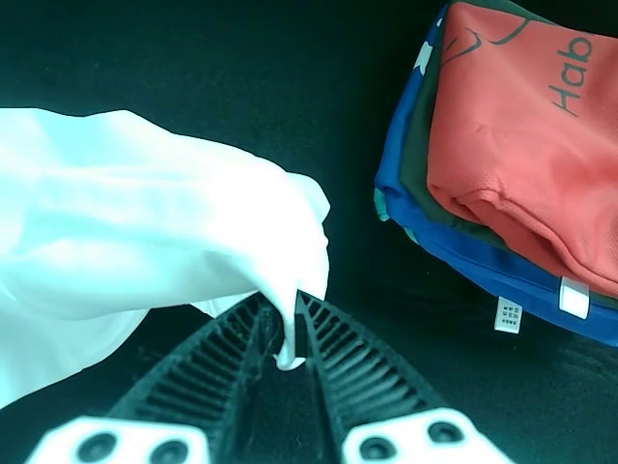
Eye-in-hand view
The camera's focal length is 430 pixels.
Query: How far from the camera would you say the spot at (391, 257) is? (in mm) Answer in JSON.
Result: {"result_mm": 257}
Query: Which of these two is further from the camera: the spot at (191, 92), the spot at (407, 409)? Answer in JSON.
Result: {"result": "spot at (191, 92)"}
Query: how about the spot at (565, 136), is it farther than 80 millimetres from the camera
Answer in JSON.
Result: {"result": true}
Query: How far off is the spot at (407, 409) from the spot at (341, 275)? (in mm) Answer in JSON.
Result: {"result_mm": 165}
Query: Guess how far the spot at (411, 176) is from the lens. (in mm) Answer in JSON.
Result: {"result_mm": 213}
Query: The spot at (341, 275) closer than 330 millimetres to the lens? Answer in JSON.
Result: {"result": true}
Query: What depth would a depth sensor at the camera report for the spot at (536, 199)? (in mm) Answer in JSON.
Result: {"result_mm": 169}
